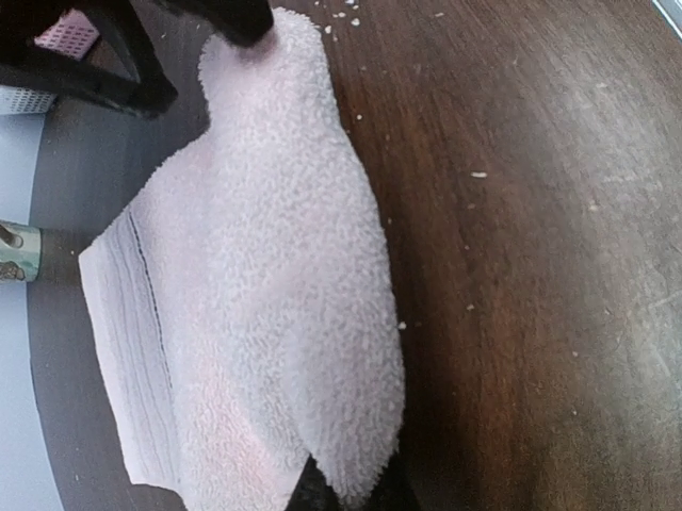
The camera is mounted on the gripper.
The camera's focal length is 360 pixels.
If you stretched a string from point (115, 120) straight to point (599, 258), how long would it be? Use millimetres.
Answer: They're about 326 mm apart.
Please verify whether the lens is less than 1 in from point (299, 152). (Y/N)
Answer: N
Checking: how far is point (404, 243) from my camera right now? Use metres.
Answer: Maybe 0.107 m.
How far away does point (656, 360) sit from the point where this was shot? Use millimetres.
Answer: The depth is 68 mm.
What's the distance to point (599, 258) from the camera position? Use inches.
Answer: Around 3.1 in.
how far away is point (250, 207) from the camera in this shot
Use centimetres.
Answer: Approximately 9.1 cm.
